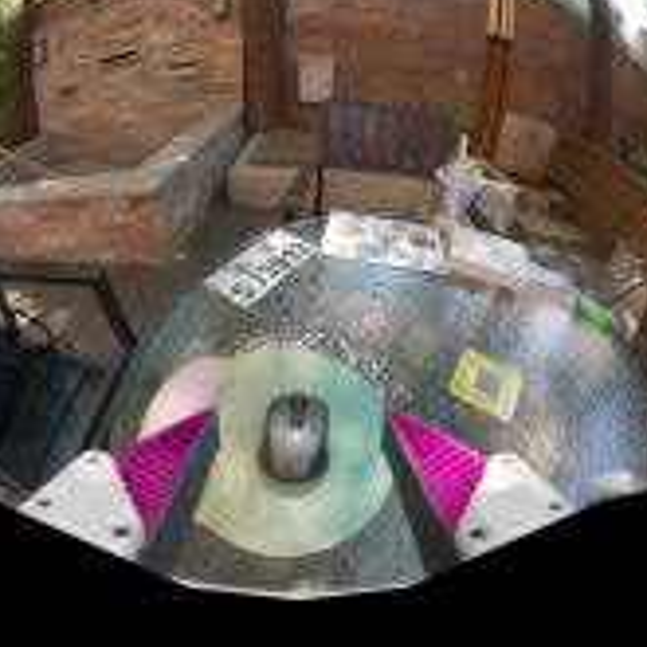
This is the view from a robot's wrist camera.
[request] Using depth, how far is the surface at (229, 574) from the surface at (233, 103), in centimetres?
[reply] 328.3 cm.
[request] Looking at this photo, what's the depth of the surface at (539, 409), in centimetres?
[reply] 35.6 cm.
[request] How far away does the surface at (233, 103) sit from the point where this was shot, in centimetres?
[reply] 256.1 cm.
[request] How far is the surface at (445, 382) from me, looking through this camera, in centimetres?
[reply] 38.3 cm.
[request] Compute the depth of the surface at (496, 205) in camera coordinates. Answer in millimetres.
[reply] 1633 mm.
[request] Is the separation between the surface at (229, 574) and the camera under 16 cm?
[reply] No.
